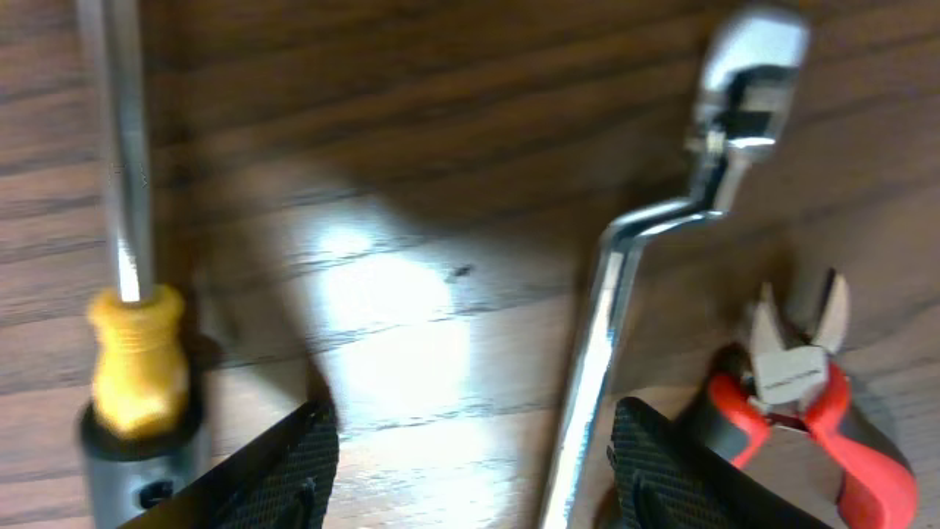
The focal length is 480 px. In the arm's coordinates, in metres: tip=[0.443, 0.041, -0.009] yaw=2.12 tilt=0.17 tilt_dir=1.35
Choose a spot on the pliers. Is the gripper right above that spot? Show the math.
Pliers: at (779, 387)
Where the gripper would land: (461, 413)
Gap right in the picture: about 0.059 m
Gap up in the picture: about 0.012 m
Picture right, in the arm's axes = (cos(yaw), sin(yaw)) = (cos(2.12), sin(2.12)) = (-0.522, 0.853)
Picture up, in the arm's axes = (-sin(yaw), cos(yaw)) = (-0.853, -0.522)
Move = gap right * picture right + gap up * picture up = 0.059 * (-0.522, 0.853) + 0.012 * (-0.853, -0.522) = (-0.041, 0.044) m
New position = tip + move = (0.443, 0.041) + (-0.041, 0.044) = (0.402, 0.085) m
Distance to move = sqrt((-0.041)^2 + 0.044^2) = 0.060 m
Lined up (within 0.02 m)? 0.060 >= 0.02, so no
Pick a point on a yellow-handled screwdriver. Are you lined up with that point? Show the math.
Yellow-handled screwdriver: at (144, 447)
Where the gripper would land: (461, 413)
Gap right in the picture: about -0.052 m
Gap up in the picture: about 0.015 m (measured parallel to the ground, though from here the point appears below the landing spot)
Picture right, in the arm's axes = (cos(yaw), sin(yaw)) = (cos(2.12), sin(2.12)) = (-0.522, 0.853)
Picture up, in the arm's axes = (-sin(yaw), cos(yaw)) = (-0.853, -0.522)
Move = gap right * picture right + gap up * picture up = -0.052 * (-0.522, 0.853) + 0.015 * (-0.853, -0.522) = (0.014, -0.052) m
New position = tip + move = (0.443, 0.041) + (0.014, -0.052) = (0.457, -0.011) m
Distance to move = sqrt(0.014^2 + (-0.052)^2) = 0.054 m
Lined up (within 0.02 m)? 0.054 >= 0.02, so no
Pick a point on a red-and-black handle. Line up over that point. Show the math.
Red-and-black handle: at (720, 419)
Where the gripper would land: (461, 413)
Gap right in the picture: about 0.051 m
Gap up in the picture: about 0.003 m
Picture right, in the arm's axes = (cos(yaw), sin(yaw)) = (cos(2.12), sin(2.12)) = (-0.522, 0.853)
Picture up, in the arm's axes = (-sin(yaw), cos(yaw)) = (-0.853, -0.522)
Move = gap right * picture right + gap up * picture up = 0.051 * (-0.522, 0.853) + 0.003 * (-0.853, -0.522) = (-0.029, 0.042) m
New position = tip + move = (0.443, 0.041) + (-0.029, 0.042) = (0.414, 0.083) m
Distance to move = sqrt((-0.029)^2 + 0.042^2) = 0.051 m
Lined up already (within 0.02 m)? 0.051 >= 0.02, so no
